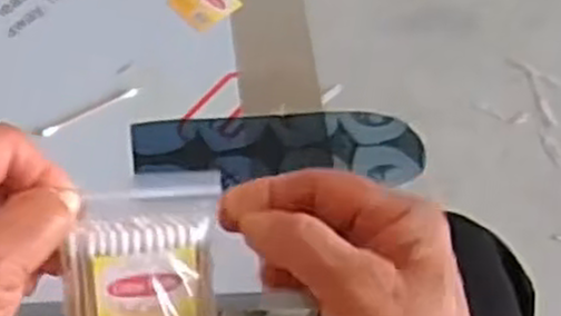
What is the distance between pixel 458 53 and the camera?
4.108 feet

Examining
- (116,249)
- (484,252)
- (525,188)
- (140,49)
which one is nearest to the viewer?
(116,249)

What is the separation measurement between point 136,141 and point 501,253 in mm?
239

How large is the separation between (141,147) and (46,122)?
68 millimetres

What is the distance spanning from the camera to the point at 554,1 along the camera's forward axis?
133.3 centimetres

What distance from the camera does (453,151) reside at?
1.174 meters

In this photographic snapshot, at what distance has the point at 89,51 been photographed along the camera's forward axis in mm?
597

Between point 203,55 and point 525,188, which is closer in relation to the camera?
point 203,55

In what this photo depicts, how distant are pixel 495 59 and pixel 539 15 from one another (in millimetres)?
140

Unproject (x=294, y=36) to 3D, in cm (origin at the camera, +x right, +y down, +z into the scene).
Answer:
(1.0, -8.9, 62.1)

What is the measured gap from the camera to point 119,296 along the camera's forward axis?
0.327 meters

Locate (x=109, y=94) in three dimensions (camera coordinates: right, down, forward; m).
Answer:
(-0.119, -0.044, 0.582)

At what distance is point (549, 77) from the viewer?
4.166 ft

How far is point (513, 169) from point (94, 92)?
70.6cm

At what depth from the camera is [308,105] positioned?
59.6cm

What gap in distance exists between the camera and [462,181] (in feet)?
3.773

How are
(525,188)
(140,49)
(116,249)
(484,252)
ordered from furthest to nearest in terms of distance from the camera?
(525,188), (140,49), (484,252), (116,249)

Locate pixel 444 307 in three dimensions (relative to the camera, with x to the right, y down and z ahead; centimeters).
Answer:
(5.6, 5.2, 31.9)

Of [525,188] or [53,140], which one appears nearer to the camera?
[53,140]

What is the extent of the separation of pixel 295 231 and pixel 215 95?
0.905ft

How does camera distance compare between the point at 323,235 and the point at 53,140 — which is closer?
the point at 323,235

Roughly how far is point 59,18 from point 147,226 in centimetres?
32.9

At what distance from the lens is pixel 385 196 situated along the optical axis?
0.342 metres
